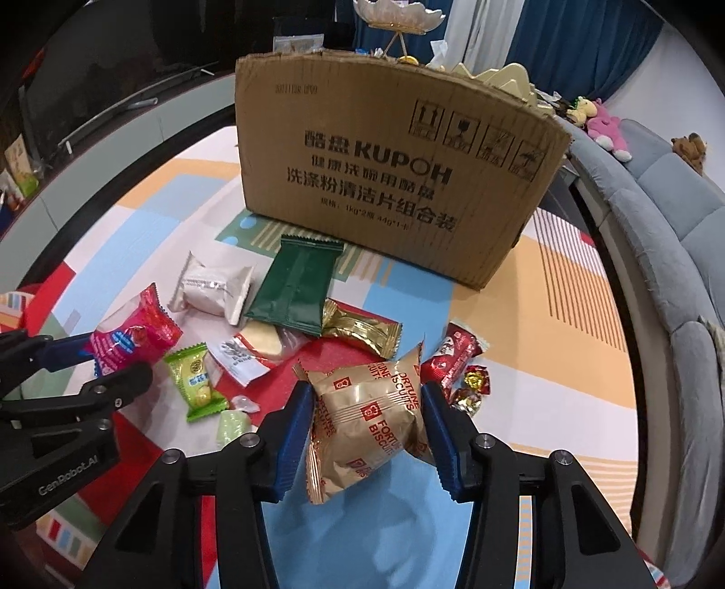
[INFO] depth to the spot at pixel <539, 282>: 254 millimetres
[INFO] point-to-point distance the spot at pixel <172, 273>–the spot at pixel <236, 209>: 97 millimetres
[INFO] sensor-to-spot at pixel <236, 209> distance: 256 millimetres
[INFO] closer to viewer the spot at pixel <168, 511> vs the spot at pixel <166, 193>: the spot at pixel <168, 511>
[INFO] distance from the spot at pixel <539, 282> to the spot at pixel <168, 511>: 323 millimetres
